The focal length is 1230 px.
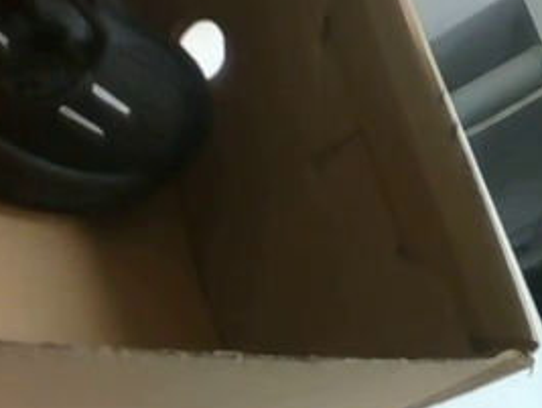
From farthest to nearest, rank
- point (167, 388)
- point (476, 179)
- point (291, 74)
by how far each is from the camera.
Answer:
point (291, 74) → point (476, 179) → point (167, 388)

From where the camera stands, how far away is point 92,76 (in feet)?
1.300

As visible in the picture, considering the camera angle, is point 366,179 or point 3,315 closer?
point 3,315

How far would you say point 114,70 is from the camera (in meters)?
0.410

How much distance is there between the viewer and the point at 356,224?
18.15 inches

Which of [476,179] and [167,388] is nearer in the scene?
[167,388]

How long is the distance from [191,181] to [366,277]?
0.092m

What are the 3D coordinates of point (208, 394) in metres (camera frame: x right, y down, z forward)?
(-0.015, 0.046, 0.297)

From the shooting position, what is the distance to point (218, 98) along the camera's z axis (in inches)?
19.96

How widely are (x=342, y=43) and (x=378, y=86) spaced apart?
0.025 metres

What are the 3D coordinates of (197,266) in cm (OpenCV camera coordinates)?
(-2.9, 2.5, 49.7)

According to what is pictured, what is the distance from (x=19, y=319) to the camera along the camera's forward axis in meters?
0.401

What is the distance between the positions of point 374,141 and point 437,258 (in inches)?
2.09

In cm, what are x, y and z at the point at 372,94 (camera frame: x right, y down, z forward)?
(3.8, -4.1, 46.6)

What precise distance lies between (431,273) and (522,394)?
1.119ft

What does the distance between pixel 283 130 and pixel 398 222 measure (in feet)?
0.214

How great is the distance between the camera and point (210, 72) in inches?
20.15

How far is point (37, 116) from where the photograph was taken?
38.9 cm

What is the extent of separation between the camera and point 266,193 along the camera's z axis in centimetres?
48.6

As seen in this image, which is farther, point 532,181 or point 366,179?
point 532,181

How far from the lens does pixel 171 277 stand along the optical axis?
48.1cm

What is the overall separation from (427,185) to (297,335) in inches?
3.03

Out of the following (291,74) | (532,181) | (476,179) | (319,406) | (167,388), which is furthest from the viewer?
(532,181)
